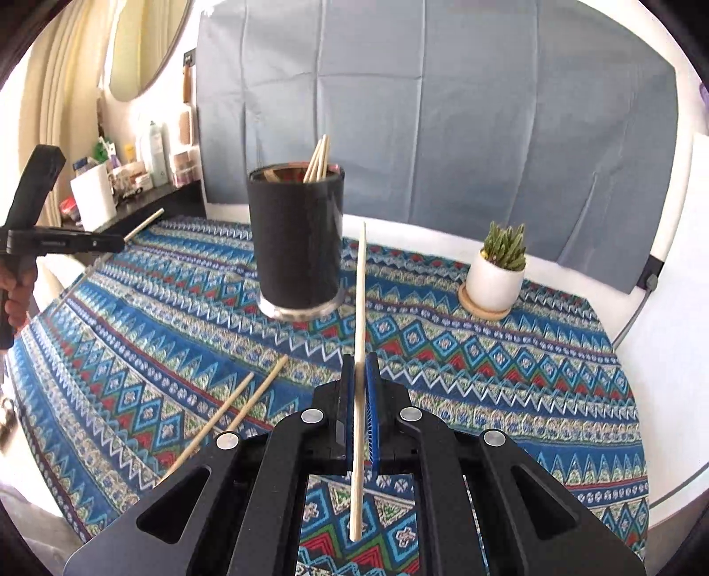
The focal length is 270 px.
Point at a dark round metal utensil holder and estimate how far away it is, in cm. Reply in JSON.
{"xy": [296, 219], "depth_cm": 25.3}
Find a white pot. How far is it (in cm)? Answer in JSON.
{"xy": [493, 289], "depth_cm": 31.4}
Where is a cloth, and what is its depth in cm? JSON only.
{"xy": [126, 347], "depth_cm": 25.7}
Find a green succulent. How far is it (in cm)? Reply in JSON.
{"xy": [503, 248], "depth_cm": 30.5}
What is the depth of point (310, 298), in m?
0.315
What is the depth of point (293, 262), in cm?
28.3
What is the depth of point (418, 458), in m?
0.063
